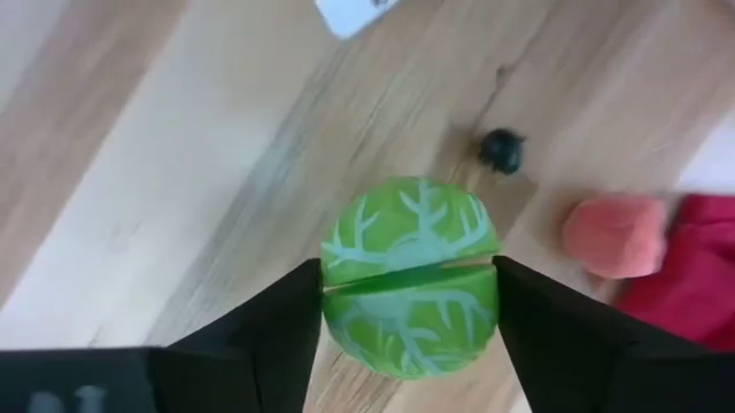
How far off is the green toy cabbage @ (410,291) from whoever took this picture? [cm]
Answer: About 8.7 centimeters.
How much distance lies between the spot at pixel (393,94) and the green toy cabbage @ (410,291), point to point? [cm]
Answer: About 7.1 centimeters.
distance from camera to the spot at pixel (300,321)? [cm]
Answer: About 8.0 centimeters.
Please give distance of the spot at pixel (74,162) from the spot at pixel (206,149). [cm]
Answer: About 4.3 centimeters.
Is the spot at pixel (393,94) nearer to the point the photo was taken from than the spot at pixel (388,203)? (yes/no)
Answer: No.
Which is further into the scene, the spot at pixel (206,149) or the spot at pixel (573,314)?
Answer: The spot at pixel (206,149).
How far from the camera would you say the spot at pixel (74,162) is? [cm]
Answer: About 12.1 centimeters.
What's the z-distance of the spot at pixel (603,369) from the camera? [cm]
Answer: About 6.1 centimeters.
